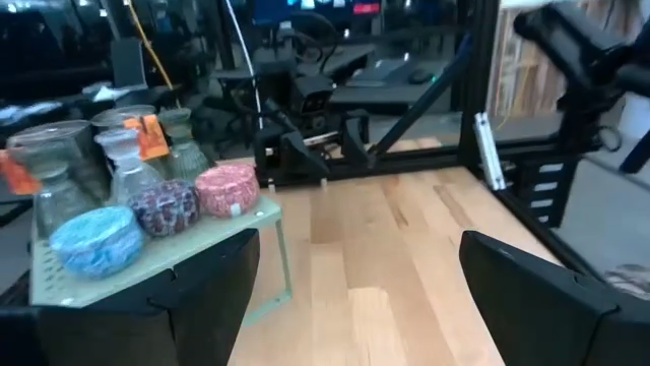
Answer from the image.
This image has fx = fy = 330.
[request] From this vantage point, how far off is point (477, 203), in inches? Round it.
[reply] The depth is 22 inches.
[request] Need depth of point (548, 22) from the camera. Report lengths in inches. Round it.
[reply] It's 28 inches away.
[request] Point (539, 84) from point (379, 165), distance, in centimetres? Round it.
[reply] Approximately 306 centimetres.
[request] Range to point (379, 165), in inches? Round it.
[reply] Depth: 27 inches.
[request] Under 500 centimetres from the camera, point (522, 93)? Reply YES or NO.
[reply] YES.
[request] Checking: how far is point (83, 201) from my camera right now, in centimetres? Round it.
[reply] Point (83, 201) sits about 36 centimetres away.
